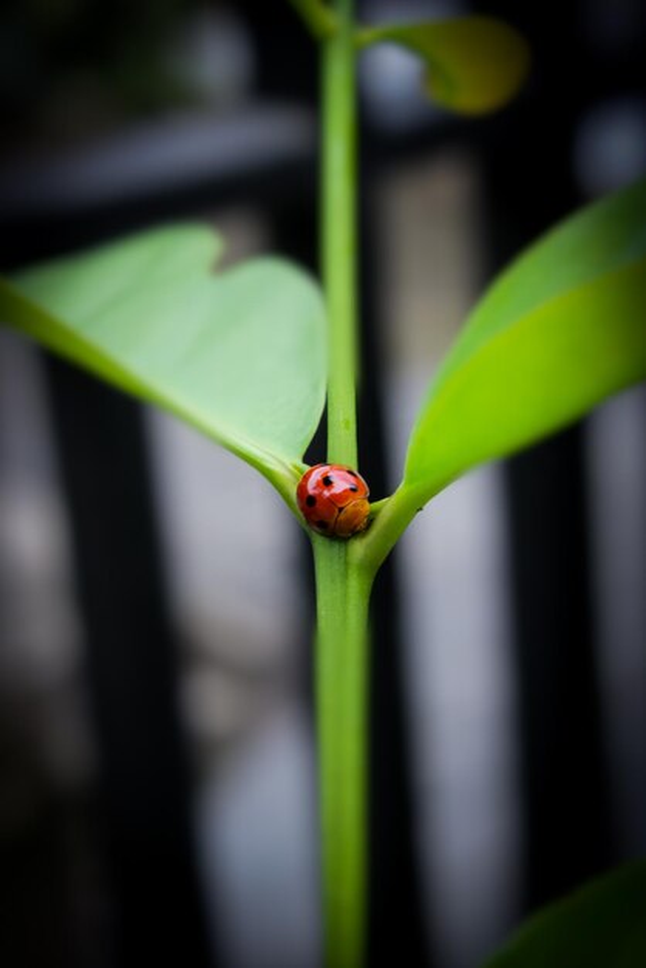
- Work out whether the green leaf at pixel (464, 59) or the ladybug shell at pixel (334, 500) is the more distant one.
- The green leaf sits farther back.
